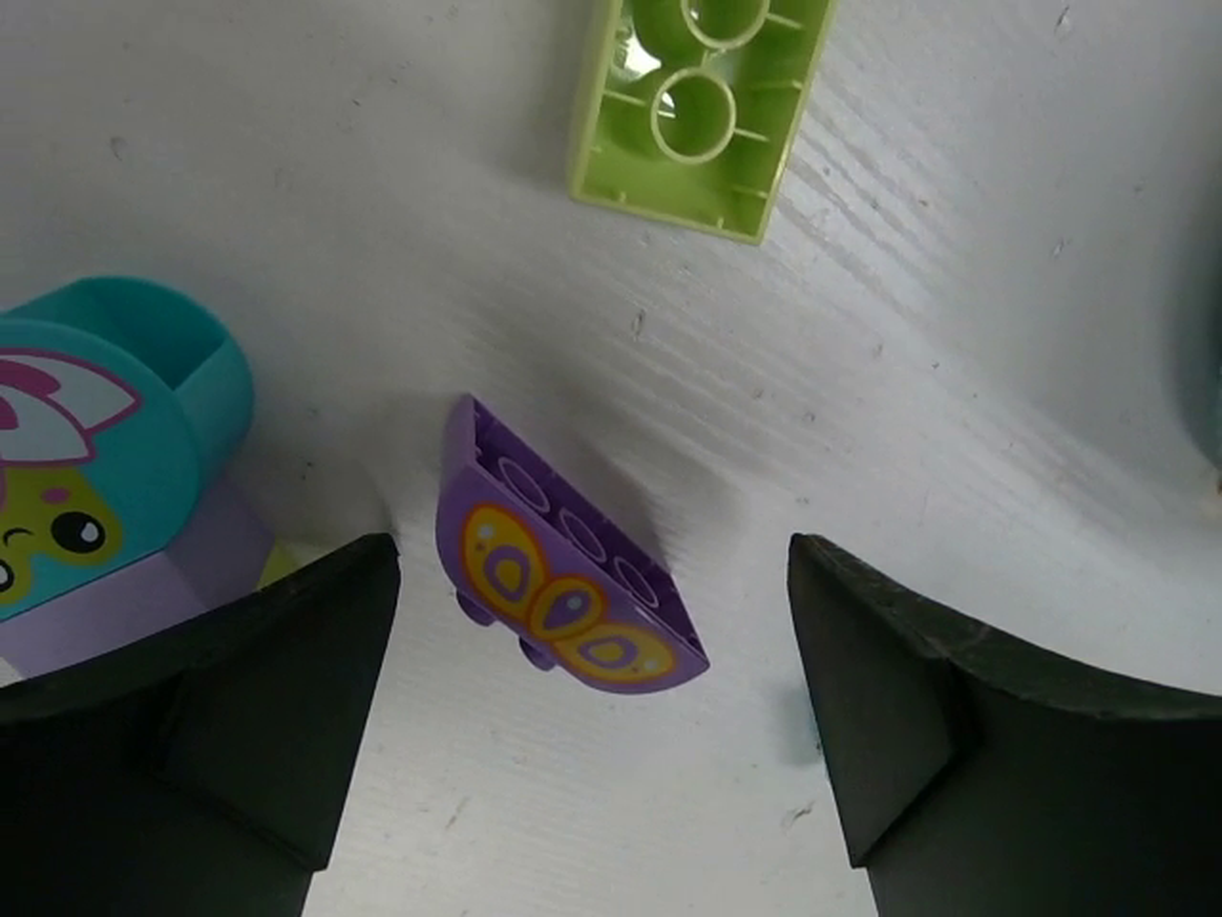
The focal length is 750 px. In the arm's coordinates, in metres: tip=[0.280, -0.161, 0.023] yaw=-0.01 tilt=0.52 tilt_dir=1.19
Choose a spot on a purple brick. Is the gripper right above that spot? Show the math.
Purple brick: at (566, 574)
Going straight down, the gripper lands at: (587, 550)
Gap right in the picture ≈ -0.006 m
Gap up in the picture ≈ 0.006 m, ignoring height (the point only appears below the landing spot because of the viewpoint)
Picture right, in the arm's axes = (cos(yaw), sin(yaw)) = (cos(-0.01), sin(-0.01)) = (1.000, -0.010)
Picture up, in the arm's axes = (-sin(yaw), cos(yaw)) = (0.010, 1.000)
Move = gap right × picture right + gap up × picture up = -0.006 × (1.000, -0.010) + 0.006 × (0.010, 1.000) = (-0.006, 0.006) m
New position = tip + move = (0.280, -0.161) + (-0.006, 0.006) = (0.274, -0.155) m
Length of the move = √((-0.006)² + 0.006²) = 0.008 m
Lined up (within 0.02 m)? 0.008 < 0.02, so yes
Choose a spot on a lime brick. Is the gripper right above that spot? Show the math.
Lime brick: at (699, 100)
Going straight down, the gripper lands at: (587, 550)
Gap right in the picture ≈ 0.018 m
Gap up in the picture ≈ 0.080 m
Picture right, in the arm's axes = (cos(yaw), sin(yaw)) = (cos(-0.01), sin(-0.01)) = (1.000, -0.010)
Picture up, in the arm's axes = (-sin(yaw), cos(yaw)) = (0.010, 1.000)
Move = gap right × picture right + gap up × picture up = 0.018 × (1.000, -0.010) + 0.080 × (0.010, 1.000) = (0.019, 0.080) m
New position = tip + move = (0.280, -0.161) + (0.019, 0.080) = (0.299, -0.081) m
Length of the move = √(0.019² + 0.080²) = 0.082 m
Lined up (within 0.02 m)? 0.082 ≥ 0.02, so no
